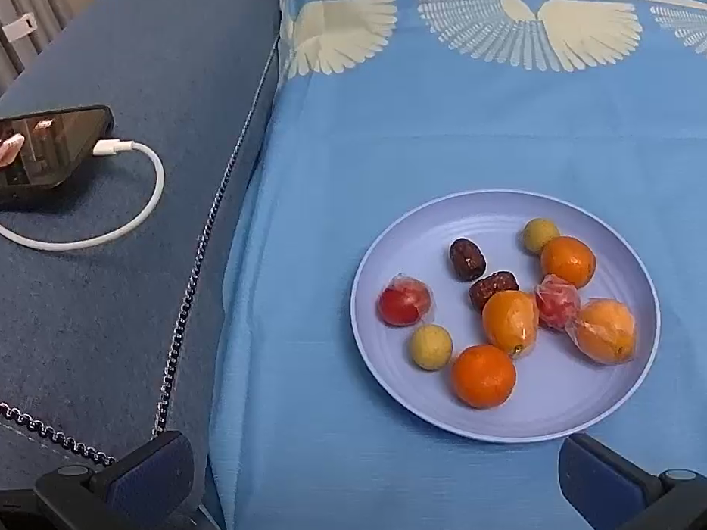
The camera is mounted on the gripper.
1. Not the length, the width: how wide is the red fruit at [403, 303]? No need to be exact.
31 millimetres
2. Depth estimate for the pale blue plate at [562, 391], please. No need to be exact.
327 millimetres
3. How far does the red fruit at [403, 303] lie from the point of view of this shot? No need to be exact.
352 millimetres
